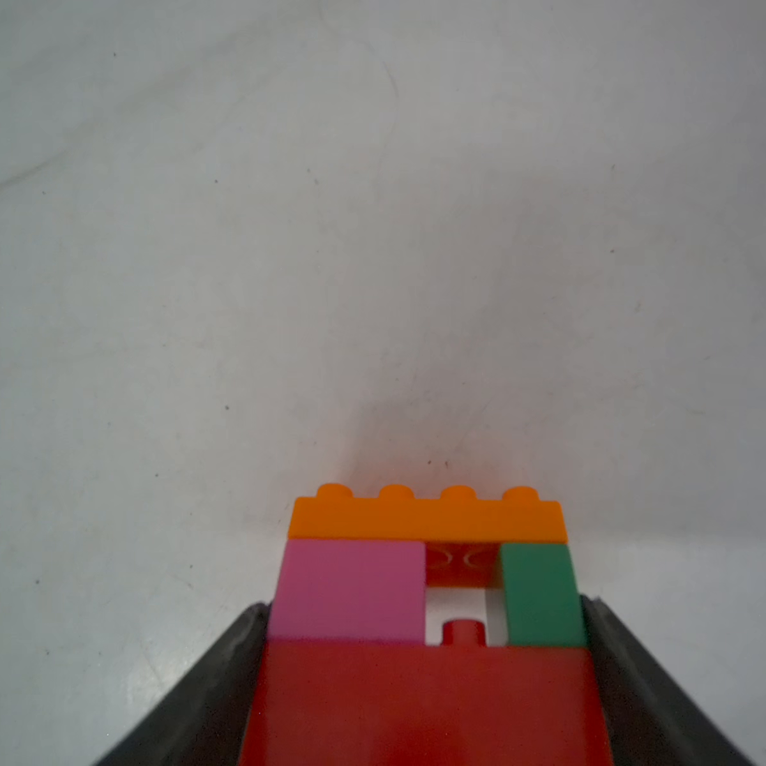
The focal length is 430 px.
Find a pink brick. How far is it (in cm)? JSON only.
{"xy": [348, 592], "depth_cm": 8.3}
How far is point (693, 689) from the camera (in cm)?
12.7
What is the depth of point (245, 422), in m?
0.127
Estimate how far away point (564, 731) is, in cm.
7.2
